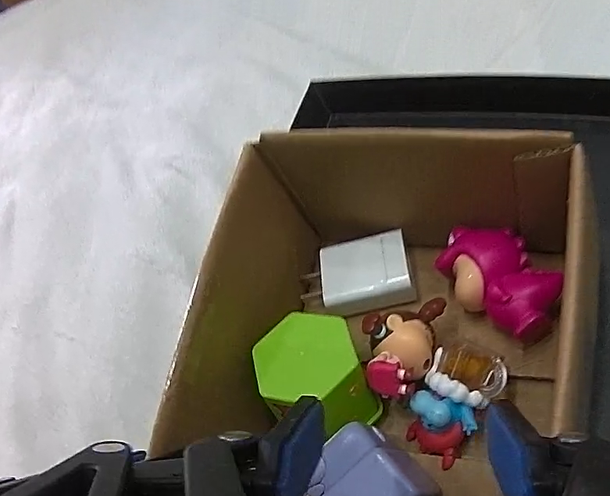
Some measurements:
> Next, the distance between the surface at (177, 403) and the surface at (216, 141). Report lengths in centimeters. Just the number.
25.4
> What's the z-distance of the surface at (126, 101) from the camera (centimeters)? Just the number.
52.4
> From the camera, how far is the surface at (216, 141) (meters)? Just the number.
0.441
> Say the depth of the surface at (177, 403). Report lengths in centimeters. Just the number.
23.3
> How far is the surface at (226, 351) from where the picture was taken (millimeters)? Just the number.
261
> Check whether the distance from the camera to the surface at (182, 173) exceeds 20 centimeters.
Yep.
